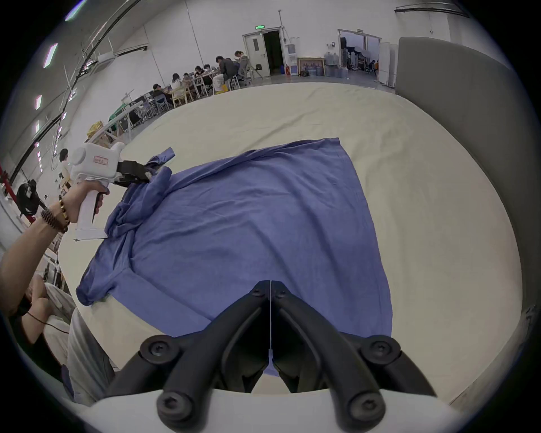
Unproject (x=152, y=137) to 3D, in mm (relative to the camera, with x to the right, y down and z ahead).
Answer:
(-623, -416, 629)

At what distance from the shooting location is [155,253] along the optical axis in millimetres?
209

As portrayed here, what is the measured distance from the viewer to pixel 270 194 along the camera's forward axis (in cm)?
24.3

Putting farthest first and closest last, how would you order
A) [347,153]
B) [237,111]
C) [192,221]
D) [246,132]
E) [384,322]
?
[237,111]
[246,132]
[347,153]
[192,221]
[384,322]

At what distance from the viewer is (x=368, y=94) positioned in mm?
602

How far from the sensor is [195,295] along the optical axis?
0.169 m

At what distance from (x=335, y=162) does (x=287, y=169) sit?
91 mm

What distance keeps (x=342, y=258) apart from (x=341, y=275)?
2.0cm

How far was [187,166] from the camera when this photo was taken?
1.131 ft

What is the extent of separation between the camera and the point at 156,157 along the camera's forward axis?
0.402 meters

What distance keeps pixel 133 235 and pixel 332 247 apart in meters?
0.347

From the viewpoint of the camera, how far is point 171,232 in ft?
0.744

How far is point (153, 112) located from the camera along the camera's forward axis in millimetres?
4203

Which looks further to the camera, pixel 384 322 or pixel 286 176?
pixel 286 176

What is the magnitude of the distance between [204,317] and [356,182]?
291 millimetres

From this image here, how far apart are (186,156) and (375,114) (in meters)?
0.634

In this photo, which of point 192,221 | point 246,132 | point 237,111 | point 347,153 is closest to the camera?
point 192,221

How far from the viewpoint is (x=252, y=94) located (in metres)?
0.721

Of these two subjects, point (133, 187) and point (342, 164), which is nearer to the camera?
point (342, 164)

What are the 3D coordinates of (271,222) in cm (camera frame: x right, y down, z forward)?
(0.2, 0.8, 21.3)

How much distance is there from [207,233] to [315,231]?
5.83 inches

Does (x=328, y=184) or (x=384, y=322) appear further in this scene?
(x=328, y=184)

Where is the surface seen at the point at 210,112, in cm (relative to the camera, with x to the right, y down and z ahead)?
(-27.7, -48.5, 61.4)
